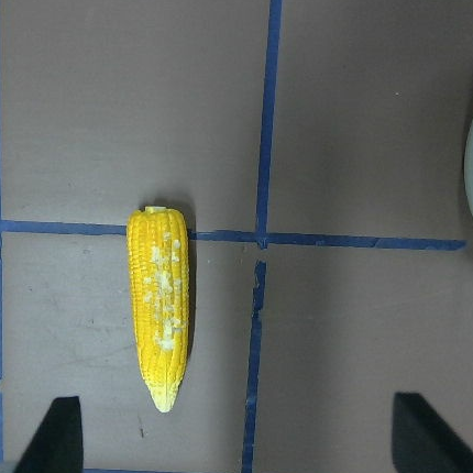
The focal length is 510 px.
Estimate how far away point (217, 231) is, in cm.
45.6
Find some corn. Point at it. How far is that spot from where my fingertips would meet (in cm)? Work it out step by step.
Where the fingertips would meet: pixel (232, 407), depth ≈ 16.0 cm
Corn: pixel (157, 235), depth ≈ 40.8 cm
Ahead = object depth − fingertip depth = 40.8 − 16.0 = 24.8 cm
Right of the fingertips ≈ -4.1 cm
Down from the fingertips ≈ -4.8 cm
Total distance = √(ahead² + right² + down²) = √(24.8² + (-4.1)² + (-4.8)²) = 25.6 cm
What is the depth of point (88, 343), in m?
0.472
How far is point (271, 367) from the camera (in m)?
0.475
